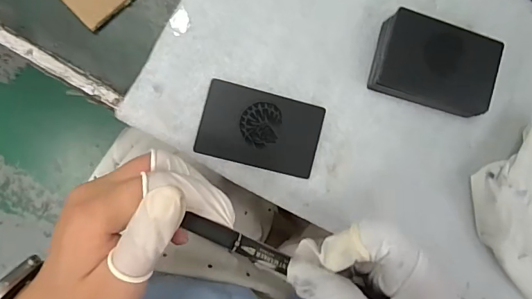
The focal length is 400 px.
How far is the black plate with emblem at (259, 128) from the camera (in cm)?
28.4
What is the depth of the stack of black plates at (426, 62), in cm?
29.3
